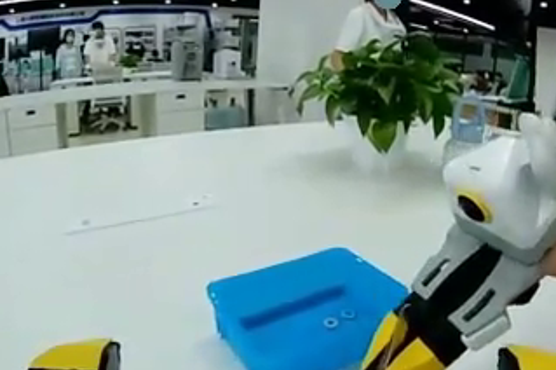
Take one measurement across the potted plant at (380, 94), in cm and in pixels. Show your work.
True span ≈ 32.1 cm
Edges: (326, 112), (454, 70)
Span in pixels = √((454 - 326)² + (112 - 70)²) = 135 px
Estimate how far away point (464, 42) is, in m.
4.97
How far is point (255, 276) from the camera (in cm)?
34.6
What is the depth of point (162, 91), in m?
2.57
